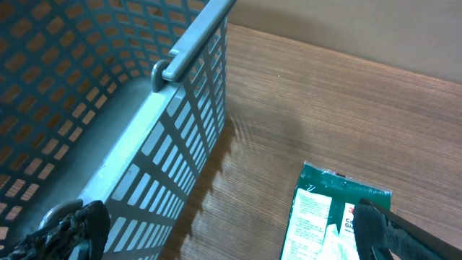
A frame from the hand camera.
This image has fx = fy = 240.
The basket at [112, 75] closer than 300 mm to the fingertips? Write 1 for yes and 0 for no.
0
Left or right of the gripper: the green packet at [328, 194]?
right
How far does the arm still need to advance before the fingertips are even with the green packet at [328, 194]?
20.8 cm
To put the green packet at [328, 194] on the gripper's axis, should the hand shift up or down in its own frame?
down
